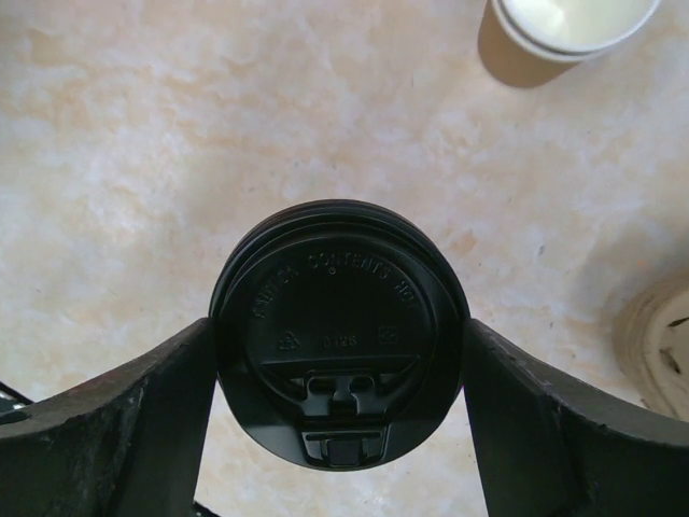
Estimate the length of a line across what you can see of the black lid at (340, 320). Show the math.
True size ≈ 8.8 cm
Opposite edges: (340, 200), (340, 470)
Apparent size = 470 - 200 = 270 px
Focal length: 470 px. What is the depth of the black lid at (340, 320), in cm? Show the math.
Depth = focal length * true size / apparent size = 470 * 8.8 / 270 = 15.3 cm
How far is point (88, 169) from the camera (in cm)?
35.5
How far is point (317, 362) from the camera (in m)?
0.145
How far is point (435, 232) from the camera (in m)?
0.348
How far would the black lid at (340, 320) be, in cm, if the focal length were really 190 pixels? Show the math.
Depth = focal length * true size / apparent size = 190 * 8.8 / 270 = 6.2 cm
